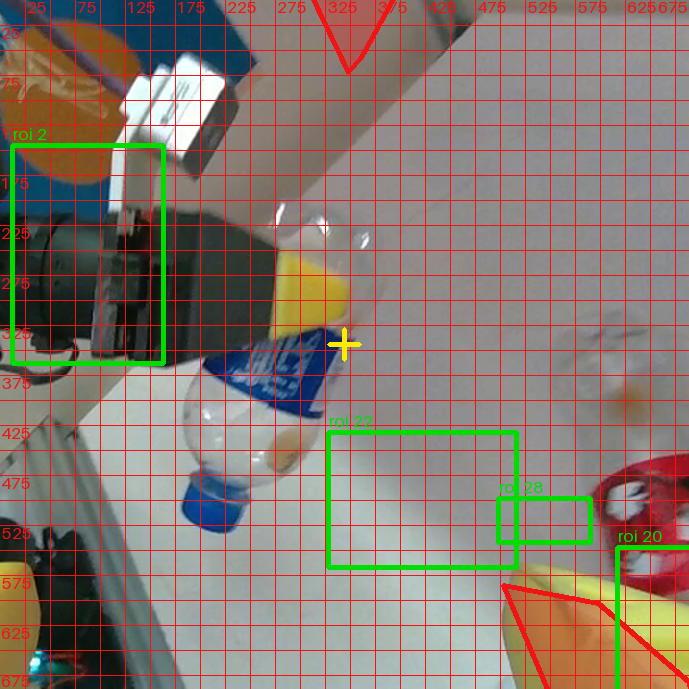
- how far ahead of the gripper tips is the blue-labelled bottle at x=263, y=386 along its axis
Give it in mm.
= 171
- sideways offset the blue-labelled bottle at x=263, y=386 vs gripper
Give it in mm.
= 3 to the left
